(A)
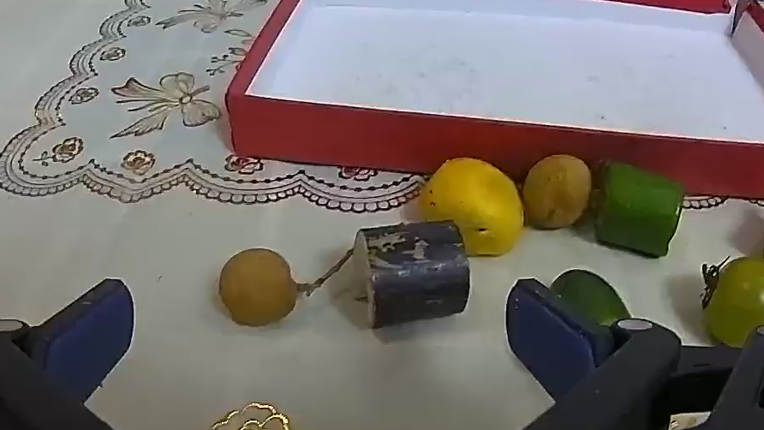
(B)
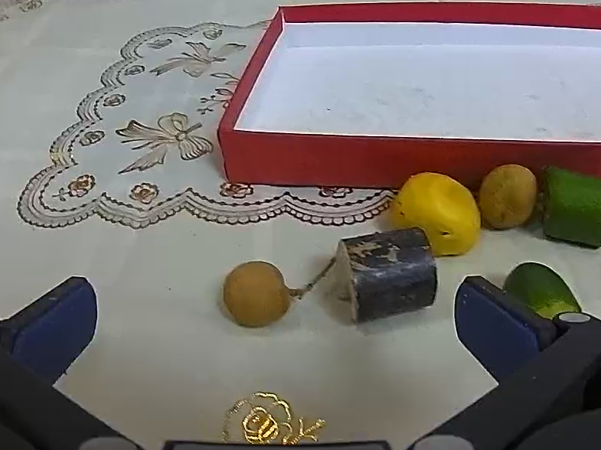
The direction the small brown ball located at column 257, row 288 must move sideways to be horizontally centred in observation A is right.
